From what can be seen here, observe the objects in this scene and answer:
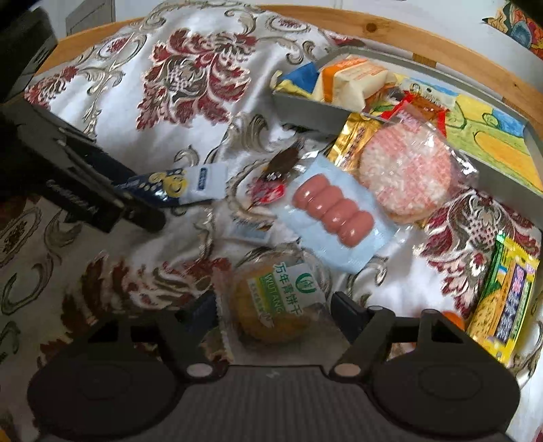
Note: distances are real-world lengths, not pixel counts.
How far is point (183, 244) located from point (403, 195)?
0.17 m

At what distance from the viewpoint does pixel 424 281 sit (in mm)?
167

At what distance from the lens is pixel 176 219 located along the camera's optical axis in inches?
7.90

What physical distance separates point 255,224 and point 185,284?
0.07 metres

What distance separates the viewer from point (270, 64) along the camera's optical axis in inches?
9.72

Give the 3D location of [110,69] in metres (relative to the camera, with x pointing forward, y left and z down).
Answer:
(0.233, 0.227, -0.229)

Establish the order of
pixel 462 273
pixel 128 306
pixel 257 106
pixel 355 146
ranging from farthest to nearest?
pixel 257 106 > pixel 355 146 > pixel 462 273 > pixel 128 306

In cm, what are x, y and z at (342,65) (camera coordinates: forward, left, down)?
(21.5, -7.2, -18.0)

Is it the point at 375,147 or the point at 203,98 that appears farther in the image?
the point at 203,98

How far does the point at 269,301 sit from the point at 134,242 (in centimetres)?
12.1

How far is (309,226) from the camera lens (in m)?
0.18

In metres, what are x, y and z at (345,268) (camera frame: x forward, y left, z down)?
(0.171, -0.050, 0.023)

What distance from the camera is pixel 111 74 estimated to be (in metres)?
0.23

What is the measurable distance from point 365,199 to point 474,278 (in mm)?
116

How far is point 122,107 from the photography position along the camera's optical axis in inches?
8.99

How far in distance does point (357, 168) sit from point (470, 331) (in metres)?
0.15

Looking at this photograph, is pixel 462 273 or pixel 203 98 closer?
pixel 462 273

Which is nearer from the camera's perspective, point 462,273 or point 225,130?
point 462,273

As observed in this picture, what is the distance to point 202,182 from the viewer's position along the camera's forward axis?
0.651 ft

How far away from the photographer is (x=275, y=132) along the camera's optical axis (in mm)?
262

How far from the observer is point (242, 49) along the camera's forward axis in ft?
0.83

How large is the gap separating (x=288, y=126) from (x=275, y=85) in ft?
0.17

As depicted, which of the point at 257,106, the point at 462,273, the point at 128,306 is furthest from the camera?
the point at 257,106
